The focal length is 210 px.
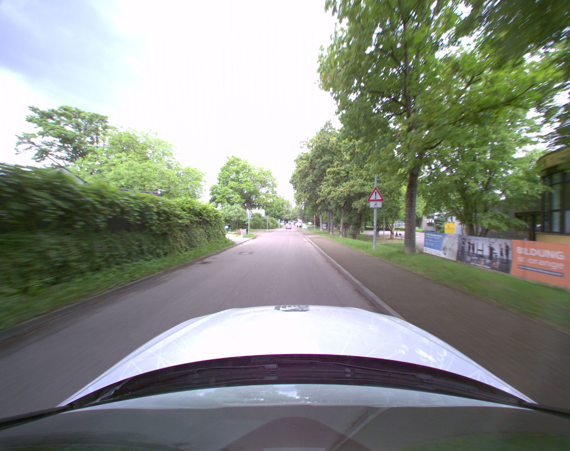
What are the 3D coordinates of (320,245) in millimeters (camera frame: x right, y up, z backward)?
(2163, -1401, -14518)

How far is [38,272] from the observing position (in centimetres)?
409

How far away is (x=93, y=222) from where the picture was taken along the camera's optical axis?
17.4ft

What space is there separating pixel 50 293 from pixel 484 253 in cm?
1793

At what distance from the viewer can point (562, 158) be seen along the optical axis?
13.5ft

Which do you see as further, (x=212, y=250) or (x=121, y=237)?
(x=212, y=250)

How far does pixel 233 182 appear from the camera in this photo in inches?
1446

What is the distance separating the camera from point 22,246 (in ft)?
12.8

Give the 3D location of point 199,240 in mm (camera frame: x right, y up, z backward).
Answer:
(-4610, -845, -11024)

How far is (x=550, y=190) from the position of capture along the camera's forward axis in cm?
1120

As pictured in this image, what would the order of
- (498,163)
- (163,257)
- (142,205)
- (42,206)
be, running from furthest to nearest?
1. (498,163)
2. (163,257)
3. (142,205)
4. (42,206)

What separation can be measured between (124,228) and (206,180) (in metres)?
33.1

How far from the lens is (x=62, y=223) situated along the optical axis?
4828 millimetres

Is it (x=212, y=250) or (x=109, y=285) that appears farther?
(x=212, y=250)

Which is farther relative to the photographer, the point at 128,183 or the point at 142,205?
the point at 128,183

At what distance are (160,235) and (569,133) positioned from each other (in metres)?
10.8

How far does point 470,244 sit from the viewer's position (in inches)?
525

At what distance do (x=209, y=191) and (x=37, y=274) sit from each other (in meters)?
35.2

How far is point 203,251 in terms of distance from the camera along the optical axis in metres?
9.92

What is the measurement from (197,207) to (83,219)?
5274 millimetres

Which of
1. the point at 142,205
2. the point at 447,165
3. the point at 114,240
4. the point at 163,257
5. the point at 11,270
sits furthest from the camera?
the point at 447,165

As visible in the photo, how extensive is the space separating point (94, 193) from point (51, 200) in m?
1.20

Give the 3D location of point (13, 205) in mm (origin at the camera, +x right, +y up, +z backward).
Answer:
(-5056, 337, -3915)
